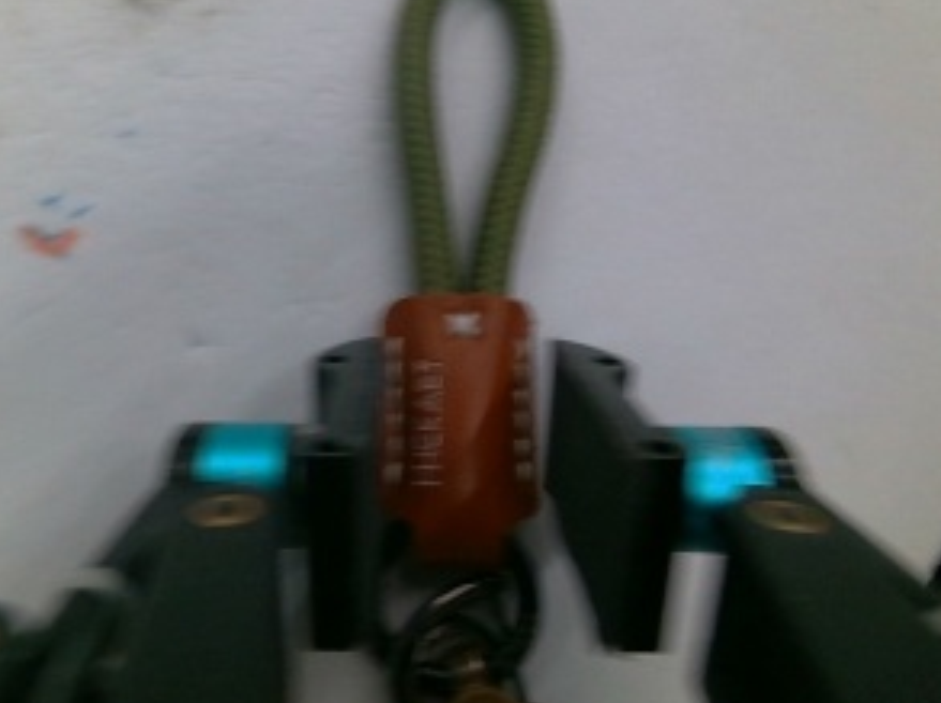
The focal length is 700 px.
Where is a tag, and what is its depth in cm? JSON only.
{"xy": [457, 438], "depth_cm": 9.1}
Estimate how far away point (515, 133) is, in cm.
12.0
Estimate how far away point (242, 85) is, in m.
0.121
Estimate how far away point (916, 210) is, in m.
0.131
